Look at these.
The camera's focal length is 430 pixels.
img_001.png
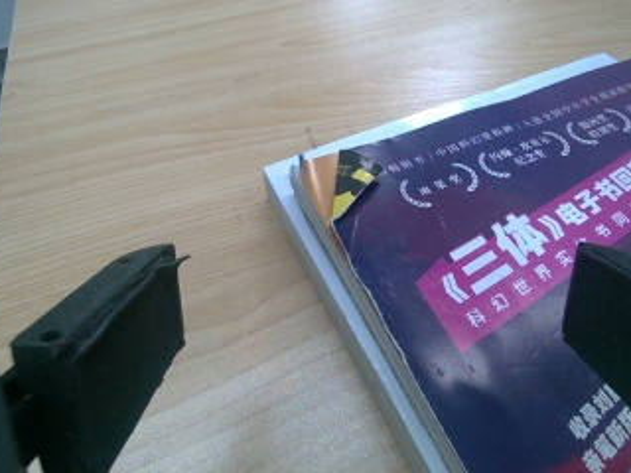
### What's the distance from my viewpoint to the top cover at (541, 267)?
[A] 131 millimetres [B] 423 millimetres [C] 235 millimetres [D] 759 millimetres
[A] 131 millimetres

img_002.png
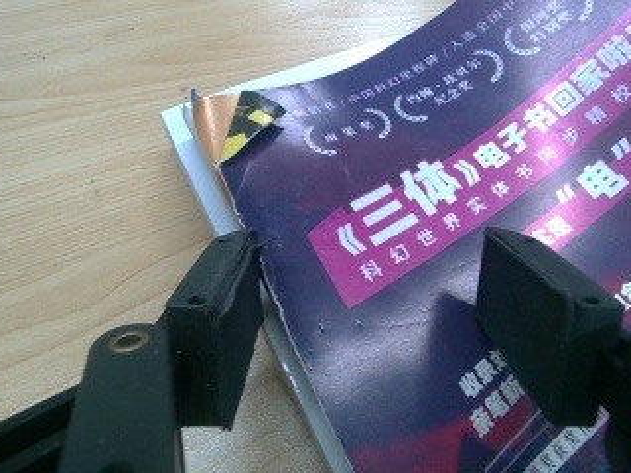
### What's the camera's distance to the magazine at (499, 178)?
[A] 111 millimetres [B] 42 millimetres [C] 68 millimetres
[A] 111 millimetres

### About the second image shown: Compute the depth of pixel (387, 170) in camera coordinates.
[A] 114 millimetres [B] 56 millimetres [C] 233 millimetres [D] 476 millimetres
[A] 114 millimetres

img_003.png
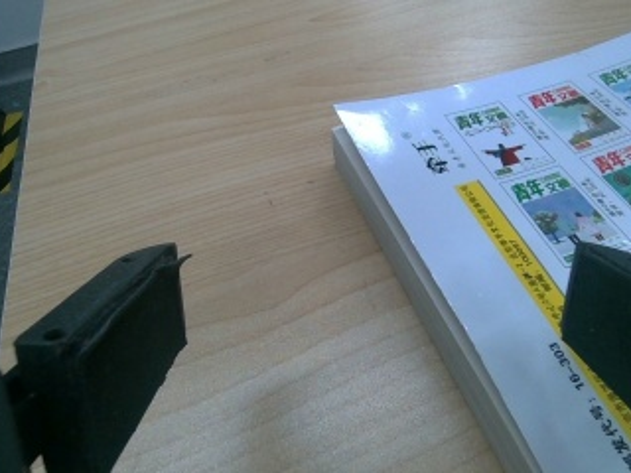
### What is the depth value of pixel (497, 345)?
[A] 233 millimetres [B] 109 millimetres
[B] 109 millimetres

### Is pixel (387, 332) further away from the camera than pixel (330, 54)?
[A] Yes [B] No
[B] No

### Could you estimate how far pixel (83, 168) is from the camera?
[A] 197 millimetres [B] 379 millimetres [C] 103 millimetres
[A] 197 millimetres

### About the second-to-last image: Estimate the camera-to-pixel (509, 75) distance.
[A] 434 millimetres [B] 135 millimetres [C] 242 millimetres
[B] 135 millimetres

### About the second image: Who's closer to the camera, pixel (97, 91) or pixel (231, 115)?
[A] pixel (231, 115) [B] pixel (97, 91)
[A] pixel (231, 115)

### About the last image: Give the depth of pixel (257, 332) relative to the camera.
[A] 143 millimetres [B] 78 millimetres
[A] 143 millimetres

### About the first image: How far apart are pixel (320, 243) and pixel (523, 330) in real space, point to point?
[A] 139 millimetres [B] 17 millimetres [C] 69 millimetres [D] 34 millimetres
[C] 69 millimetres

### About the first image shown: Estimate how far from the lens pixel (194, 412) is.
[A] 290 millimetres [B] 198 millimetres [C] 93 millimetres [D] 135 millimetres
[D] 135 millimetres

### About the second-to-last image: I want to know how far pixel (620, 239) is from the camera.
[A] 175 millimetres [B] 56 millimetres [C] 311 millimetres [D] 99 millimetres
[D] 99 millimetres

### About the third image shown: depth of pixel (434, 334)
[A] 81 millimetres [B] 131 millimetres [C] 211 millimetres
[B] 131 millimetres

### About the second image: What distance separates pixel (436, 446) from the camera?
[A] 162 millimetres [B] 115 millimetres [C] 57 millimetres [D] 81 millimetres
[D] 81 millimetres

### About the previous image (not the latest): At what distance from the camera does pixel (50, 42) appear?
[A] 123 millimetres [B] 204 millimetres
[B] 204 millimetres

